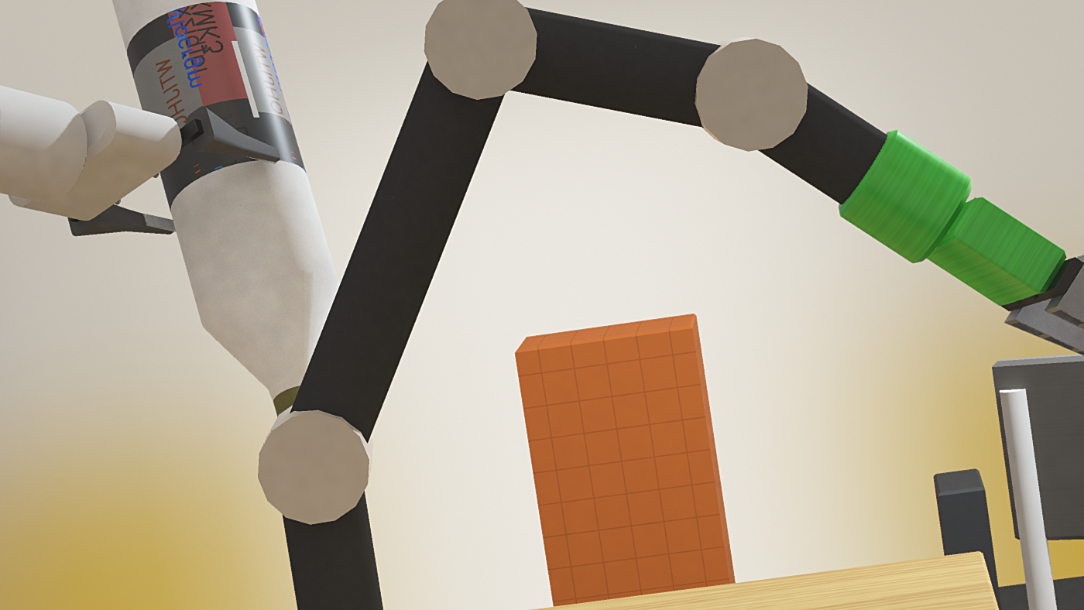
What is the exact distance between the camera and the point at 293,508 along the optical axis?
4.902ft

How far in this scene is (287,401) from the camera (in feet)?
6.017

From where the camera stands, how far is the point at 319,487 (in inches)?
58.79

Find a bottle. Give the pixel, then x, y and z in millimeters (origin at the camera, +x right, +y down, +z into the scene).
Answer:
(235, 198), at (-186, -65, 1853)

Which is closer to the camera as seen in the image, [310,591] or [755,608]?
[310,591]

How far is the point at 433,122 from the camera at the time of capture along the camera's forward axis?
148.7 centimetres

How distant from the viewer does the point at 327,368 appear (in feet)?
4.921

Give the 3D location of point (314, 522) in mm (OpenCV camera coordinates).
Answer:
(-112, 107, 1495)

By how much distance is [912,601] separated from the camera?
5.682ft

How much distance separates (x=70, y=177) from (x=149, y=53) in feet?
0.571

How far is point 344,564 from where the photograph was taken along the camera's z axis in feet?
4.947

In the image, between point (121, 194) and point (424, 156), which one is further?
point (121, 194)

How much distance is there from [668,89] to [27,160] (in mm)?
423

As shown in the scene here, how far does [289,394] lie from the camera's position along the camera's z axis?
1.835 metres

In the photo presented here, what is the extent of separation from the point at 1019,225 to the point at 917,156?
0.062m

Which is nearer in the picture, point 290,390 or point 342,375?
point 342,375

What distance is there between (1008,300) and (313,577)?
0.376 metres

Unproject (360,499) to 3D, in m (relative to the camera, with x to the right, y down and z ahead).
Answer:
(-0.090, 0.097, 1.515)
